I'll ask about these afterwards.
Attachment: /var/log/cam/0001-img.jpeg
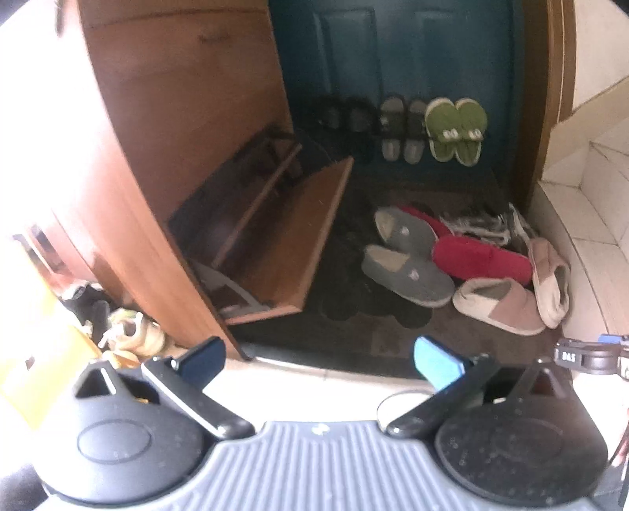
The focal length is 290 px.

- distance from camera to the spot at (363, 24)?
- 73.6 cm
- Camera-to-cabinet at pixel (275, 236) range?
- 72.1 cm
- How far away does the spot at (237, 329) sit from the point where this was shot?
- 73.7 cm
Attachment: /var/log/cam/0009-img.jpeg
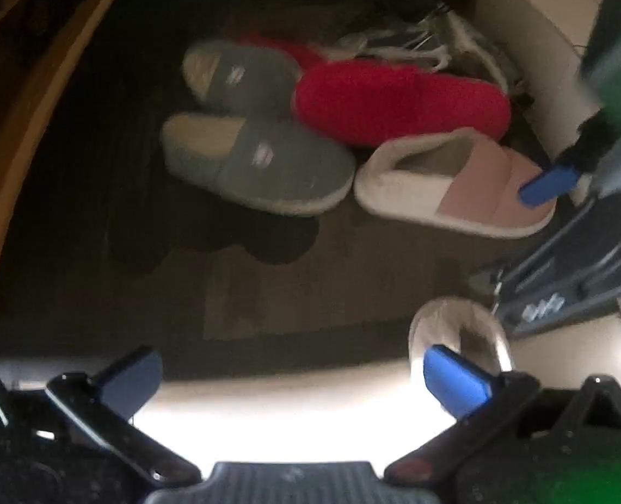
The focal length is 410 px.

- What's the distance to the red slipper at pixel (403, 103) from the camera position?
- 43.7 cm
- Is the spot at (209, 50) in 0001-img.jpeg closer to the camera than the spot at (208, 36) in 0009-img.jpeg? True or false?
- true
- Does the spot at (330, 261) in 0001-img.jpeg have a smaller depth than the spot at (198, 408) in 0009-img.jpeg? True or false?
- false
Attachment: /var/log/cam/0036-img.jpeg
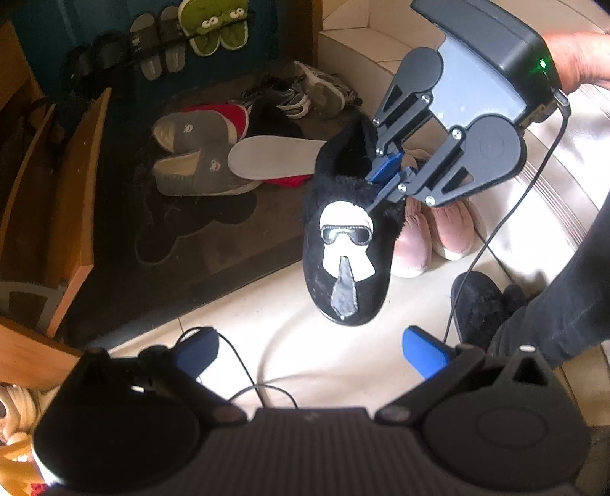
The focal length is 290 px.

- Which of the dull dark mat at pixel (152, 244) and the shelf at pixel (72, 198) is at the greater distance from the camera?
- the dull dark mat
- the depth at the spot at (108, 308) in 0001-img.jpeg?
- 67.2 cm
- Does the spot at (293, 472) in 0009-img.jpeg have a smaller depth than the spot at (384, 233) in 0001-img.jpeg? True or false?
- true
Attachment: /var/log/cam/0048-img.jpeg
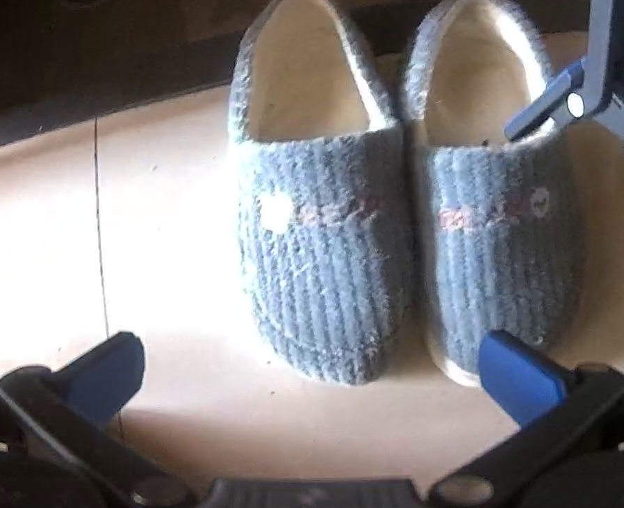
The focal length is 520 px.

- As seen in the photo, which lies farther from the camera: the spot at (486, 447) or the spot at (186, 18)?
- the spot at (186, 18)
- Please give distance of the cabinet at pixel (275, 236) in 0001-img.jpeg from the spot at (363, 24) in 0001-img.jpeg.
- 80.8 cm
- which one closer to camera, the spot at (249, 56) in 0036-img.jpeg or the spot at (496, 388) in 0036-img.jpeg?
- the spot at (496, 388) in 0036-img.jpeg
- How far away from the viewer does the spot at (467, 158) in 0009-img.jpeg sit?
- 43.0 cm
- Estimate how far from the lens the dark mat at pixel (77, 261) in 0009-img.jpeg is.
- 48.4 cm
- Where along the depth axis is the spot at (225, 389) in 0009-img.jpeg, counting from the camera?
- 40.0 cm
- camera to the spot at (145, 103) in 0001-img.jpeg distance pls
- 30.3 cm
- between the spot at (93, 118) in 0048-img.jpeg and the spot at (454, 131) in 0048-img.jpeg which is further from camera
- the spot at (93, 118) in 0048-img.jpeg
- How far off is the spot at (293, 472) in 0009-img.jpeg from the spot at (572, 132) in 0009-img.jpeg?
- 59.8 cm
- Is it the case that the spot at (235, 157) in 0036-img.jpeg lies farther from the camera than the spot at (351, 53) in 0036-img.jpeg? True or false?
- false
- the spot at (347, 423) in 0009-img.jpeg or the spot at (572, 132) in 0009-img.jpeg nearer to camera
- the spot at (347, 423) in 0009-img.jpeg
